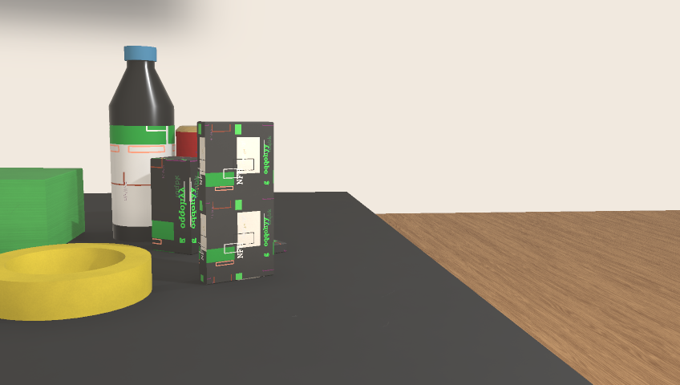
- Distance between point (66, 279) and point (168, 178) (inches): 7.2 in
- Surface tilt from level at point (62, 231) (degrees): 90 deg
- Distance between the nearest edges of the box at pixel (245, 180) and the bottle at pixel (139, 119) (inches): 6.0 in
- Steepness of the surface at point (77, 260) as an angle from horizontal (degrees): 90 deg
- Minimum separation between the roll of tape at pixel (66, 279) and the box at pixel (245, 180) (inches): 1.4 in
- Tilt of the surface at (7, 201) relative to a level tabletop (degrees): 90 deg
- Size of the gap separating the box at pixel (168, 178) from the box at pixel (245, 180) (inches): 3.1 in
